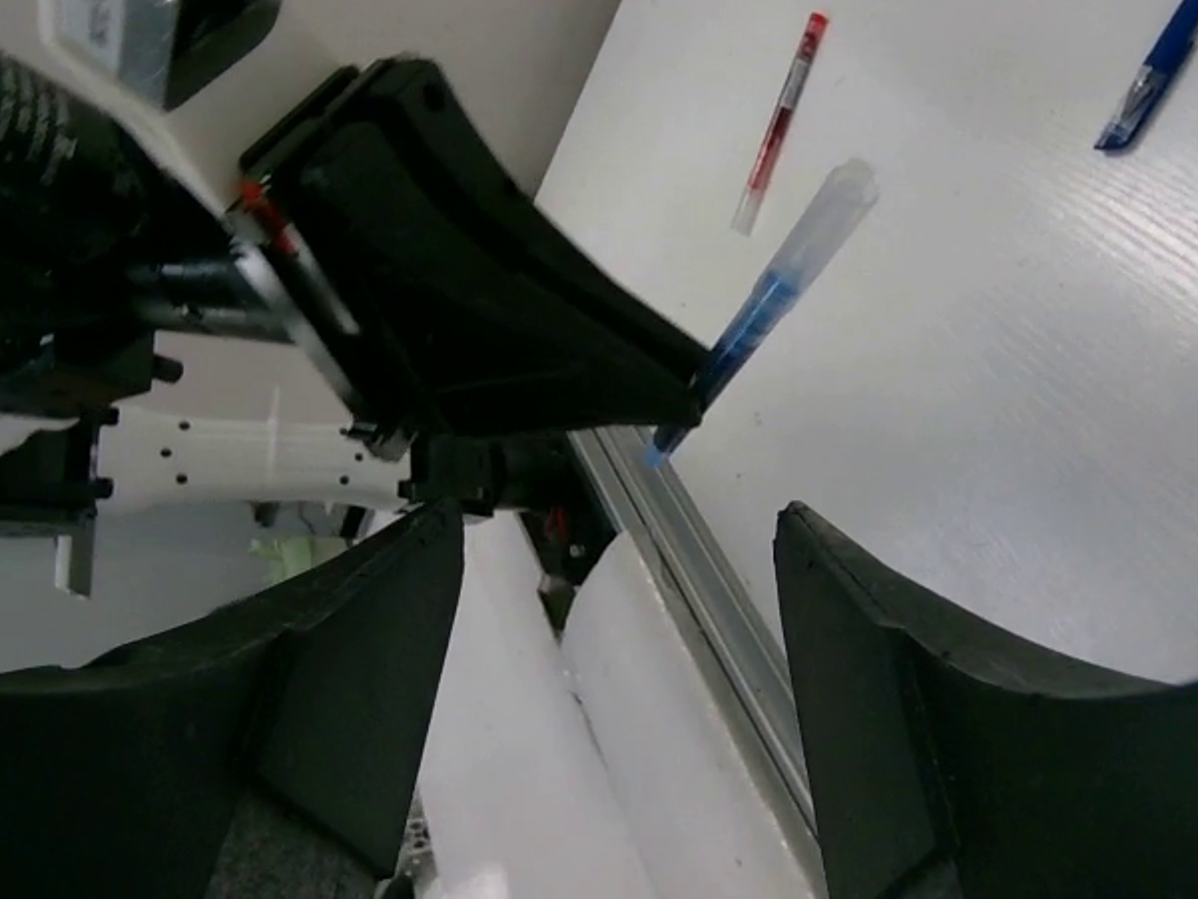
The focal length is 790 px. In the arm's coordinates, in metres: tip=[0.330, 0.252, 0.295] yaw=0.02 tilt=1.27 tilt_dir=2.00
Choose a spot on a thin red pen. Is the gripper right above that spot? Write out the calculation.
Thin red pen: at (784, 120)
Going straight down, the gripper lands at: (1170, 546)
Offset right in the image ≈ -0.187 m
Offset up in the image ≈ 0.278 m
Image right, in the arm's axes = (cos(yaw), sin(yaw)) = (cos(0.02), sin(0.02)) = (1.000, 0.020)
Image up, in the arm's axes = (-sin(yaw), cos(yaw)) = (-0.020, 1.000)
Move = offset right · image right + offset up · image up = -0.187 · (1.000, 0.020) + 0.278 · (-0.020, 1.000) = (-0.193, 0.274) m
New position = tip + move = (0.330, 0.252) + (-0.193, 0.274) = (0.137, 0.526) m
Distance to move = √((-0.193)² + 0.274²) = 0.335 m
Lined up (within 0.02 m)? 0.335 ≥ 0.02, so no
